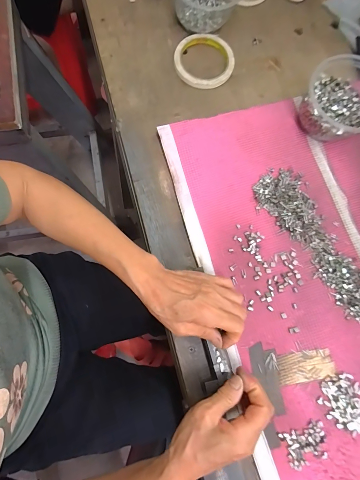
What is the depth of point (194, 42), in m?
0.44
